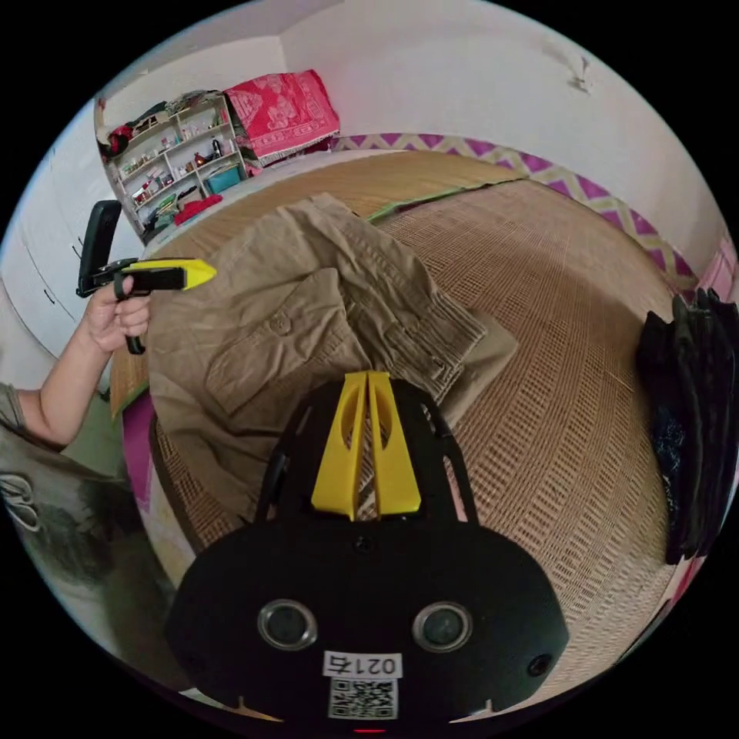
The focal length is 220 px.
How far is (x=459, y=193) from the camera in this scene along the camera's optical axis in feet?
1.648

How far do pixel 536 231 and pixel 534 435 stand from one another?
21.24 inches

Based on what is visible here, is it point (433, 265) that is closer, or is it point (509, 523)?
point (509, 523)

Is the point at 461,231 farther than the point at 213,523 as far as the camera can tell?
Yes

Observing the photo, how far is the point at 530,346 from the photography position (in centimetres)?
23.1

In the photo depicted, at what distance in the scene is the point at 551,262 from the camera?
0.322m

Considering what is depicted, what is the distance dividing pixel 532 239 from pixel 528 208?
0.962ft

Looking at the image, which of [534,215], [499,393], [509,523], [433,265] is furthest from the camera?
[534,215]

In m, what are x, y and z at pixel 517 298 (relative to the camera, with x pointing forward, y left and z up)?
(0.272, -0.213, 0.117)

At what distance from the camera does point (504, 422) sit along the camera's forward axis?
194 mm

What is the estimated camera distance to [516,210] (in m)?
0.451

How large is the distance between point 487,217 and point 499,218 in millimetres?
38

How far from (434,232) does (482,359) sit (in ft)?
1.024

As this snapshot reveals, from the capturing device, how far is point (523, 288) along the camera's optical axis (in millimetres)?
283

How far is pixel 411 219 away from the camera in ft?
1.313

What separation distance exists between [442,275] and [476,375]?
0.599 feet

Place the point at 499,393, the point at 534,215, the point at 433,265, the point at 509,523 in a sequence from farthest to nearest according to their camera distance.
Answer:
1. the point at 534,215
2. the point at 433,265
3. the point at 499,393
4. the point at 509,523

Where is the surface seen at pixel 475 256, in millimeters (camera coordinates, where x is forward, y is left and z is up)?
(324, -177, 210)

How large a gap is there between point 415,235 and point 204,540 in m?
0.560

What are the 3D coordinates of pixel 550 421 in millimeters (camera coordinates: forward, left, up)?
(187, -190, -47)

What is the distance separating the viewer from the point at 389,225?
0.388 meters

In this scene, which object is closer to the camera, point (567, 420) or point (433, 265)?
point (567, 420)

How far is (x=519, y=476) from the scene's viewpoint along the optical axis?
16.8 centimetres
